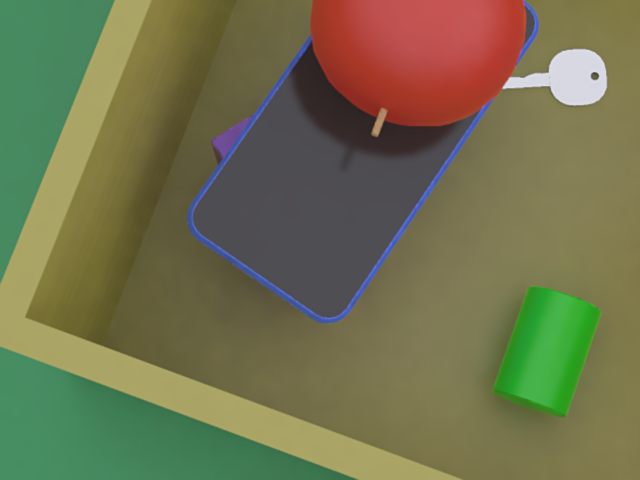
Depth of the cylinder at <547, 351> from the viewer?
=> 60.4cm
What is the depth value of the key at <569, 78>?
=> 65.2cm
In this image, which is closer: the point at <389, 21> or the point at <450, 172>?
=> the point at <389, 21>
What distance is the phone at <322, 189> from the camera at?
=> 56.6cm
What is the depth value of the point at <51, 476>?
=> 63.2cm
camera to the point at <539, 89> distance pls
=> 65.4cm
